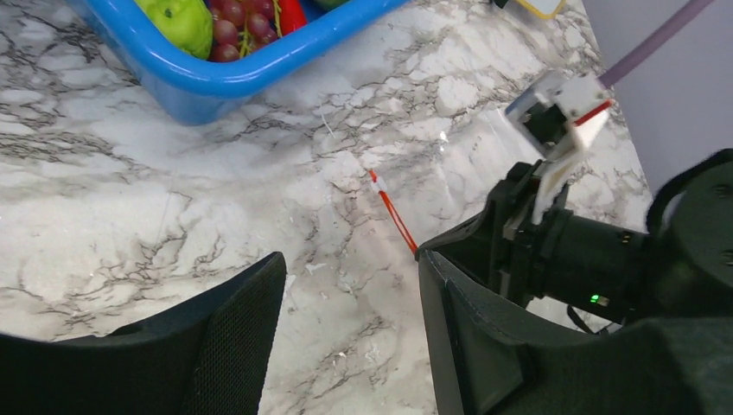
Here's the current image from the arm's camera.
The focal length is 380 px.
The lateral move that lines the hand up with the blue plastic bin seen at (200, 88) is 7.5 centimetres left.
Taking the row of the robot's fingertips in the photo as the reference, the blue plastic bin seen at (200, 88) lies above it.
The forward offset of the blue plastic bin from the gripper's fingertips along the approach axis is 8.2 centimetres.
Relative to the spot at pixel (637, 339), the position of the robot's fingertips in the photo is higher.
